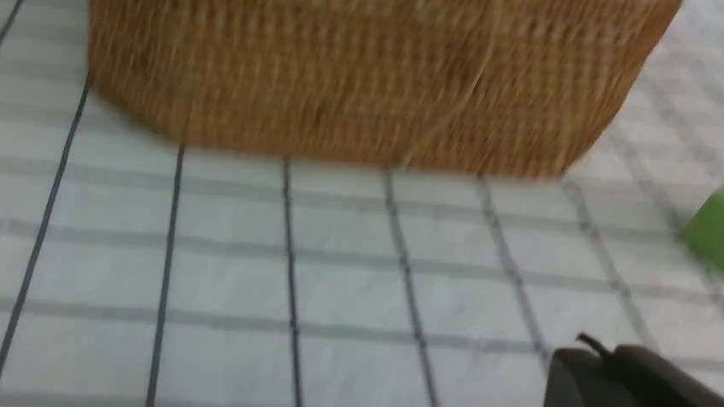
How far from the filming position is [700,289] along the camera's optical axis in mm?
358

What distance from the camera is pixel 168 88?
0.323 m

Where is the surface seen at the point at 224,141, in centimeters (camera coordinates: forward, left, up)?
(34.1, 6.1, 2.8)

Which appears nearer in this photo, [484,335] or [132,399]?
[132,399]

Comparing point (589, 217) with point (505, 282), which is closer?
point (505, 282)

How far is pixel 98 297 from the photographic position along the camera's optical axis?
0.886 feet

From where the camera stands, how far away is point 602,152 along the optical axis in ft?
1.433

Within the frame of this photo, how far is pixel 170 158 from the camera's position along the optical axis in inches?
13.52

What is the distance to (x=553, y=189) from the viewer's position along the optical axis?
0.394m

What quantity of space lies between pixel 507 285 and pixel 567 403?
0.226 metres

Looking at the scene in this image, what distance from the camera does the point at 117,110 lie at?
1.187 ft

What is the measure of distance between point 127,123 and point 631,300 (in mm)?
237

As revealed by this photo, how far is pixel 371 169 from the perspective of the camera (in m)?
0.372

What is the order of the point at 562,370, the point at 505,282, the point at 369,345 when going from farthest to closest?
the point at 505,282 → the point at 369,345 → the point at 562,370

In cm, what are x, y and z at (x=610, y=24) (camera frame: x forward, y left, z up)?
(33.8, -10.4, 7.5)

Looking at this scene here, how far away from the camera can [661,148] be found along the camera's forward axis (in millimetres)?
454

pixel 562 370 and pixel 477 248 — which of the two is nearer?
pixel 562 370

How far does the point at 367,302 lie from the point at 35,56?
0.719 ft

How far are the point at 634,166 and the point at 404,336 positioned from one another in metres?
0.203

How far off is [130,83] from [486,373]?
0.192m

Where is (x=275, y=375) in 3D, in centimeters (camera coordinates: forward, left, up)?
(26.2, 3.0, -5.9)

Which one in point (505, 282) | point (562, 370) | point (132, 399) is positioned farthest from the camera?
point (505, 282)

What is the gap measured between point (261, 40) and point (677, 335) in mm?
208
